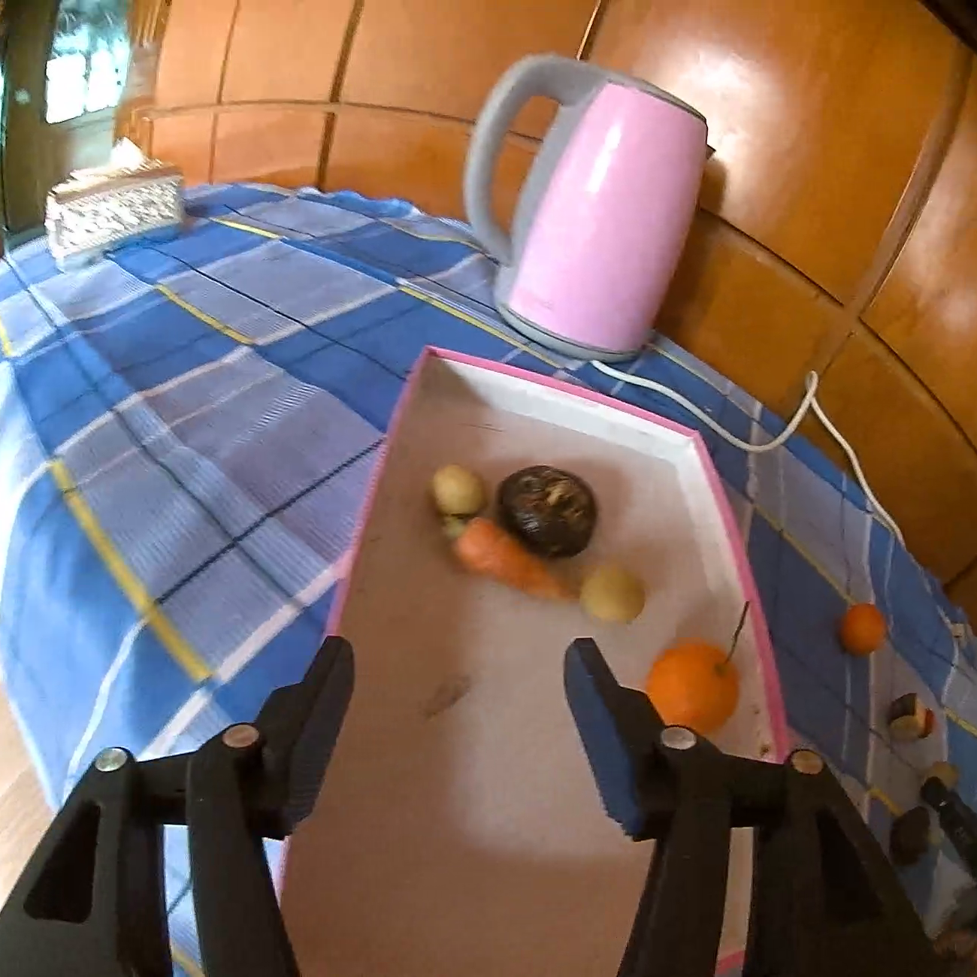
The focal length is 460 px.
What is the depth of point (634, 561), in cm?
22.2
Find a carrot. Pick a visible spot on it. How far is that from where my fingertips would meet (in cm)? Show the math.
Where the fingertips would meet: pixel (455, 643), depth ≈ 13.1 cm
Carrot: pixel (506, 563), depth ≈ 18.5 cm
Forward = object depth − fingertip depth = 18.5 − 13.1 = 5.4 cm
Right of the fingertips ≈ 2.0 cm
Down from the fingertips ≈ -1.9 cm
Total distance = √(forward² + right² + down²) = √(5.4² + 2.0² + (-1.9)²) = 6.1 cm
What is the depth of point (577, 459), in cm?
26.1
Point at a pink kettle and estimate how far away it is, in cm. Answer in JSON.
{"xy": [592, 218], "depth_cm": 26.7}
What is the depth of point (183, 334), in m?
0.27
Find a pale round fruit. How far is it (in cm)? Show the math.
Location: (612, 594)
Opposite edges: (598, 618), (626, 571)
Size in pixels = √((626 − 598)² + (618 − 571)²) = 55 px
Actual size ≈ 2.3 cm
Distance = focal length × actual size / size in pixels = 460 × 2.3 / 55 = 19.2 cm
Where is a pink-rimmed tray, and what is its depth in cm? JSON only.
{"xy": [661, 552], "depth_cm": 23.1}
